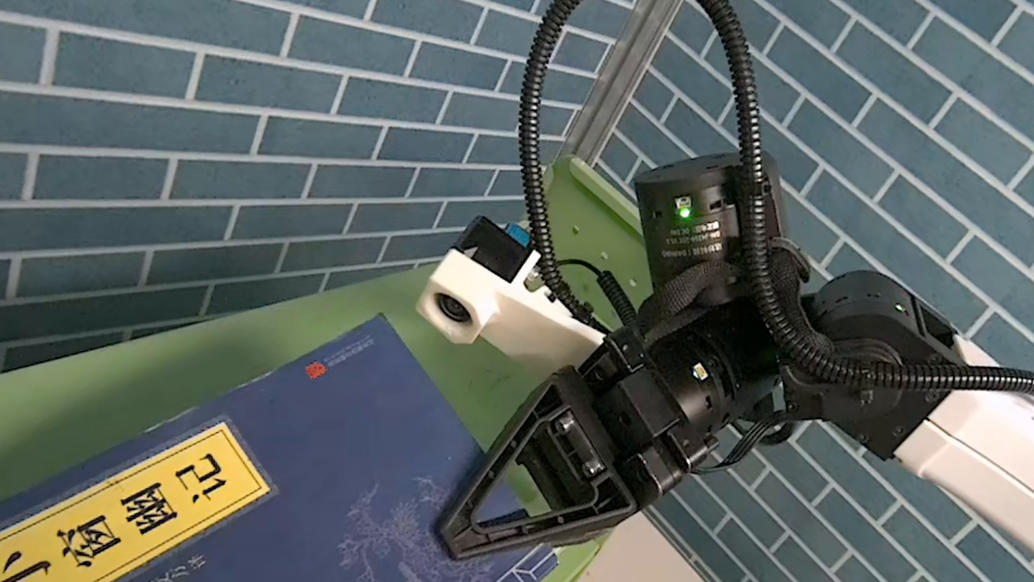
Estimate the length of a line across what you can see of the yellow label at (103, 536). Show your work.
Actual size ≈ 2.9 cm
Edge pixels: (82, 493), (123, 574)
Size in pixels = √((123 − 82)² + (574 − 493)²) = 91 px
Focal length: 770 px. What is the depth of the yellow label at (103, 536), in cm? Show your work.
Distance = focal length × actual size / size in pixels = 770 × 2.9 / 91 = 24.5 cm
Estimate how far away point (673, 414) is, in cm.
30.4
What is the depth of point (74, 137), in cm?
51.6
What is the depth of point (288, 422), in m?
0.295
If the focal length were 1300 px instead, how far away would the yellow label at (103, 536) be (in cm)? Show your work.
Distance = focal length × actual size / size in pixels = 1300 × 2.9 / 91 = 41.4 cm
